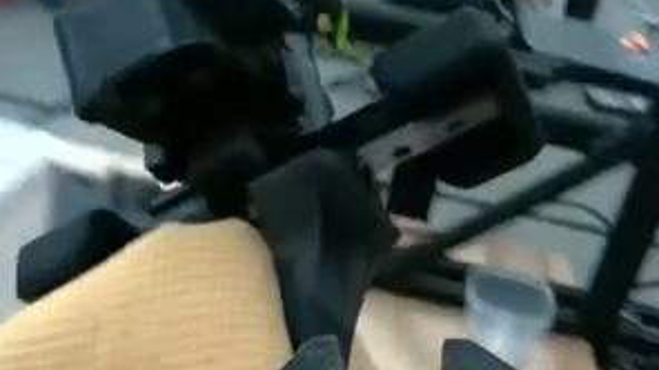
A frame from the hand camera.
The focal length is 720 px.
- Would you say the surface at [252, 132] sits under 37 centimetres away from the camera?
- yes
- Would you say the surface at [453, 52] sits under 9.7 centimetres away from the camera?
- no
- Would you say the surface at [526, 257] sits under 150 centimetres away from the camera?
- yes
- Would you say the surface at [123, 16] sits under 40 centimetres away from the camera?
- yes
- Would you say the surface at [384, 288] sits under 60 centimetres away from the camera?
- no
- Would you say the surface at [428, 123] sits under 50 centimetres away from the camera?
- yes
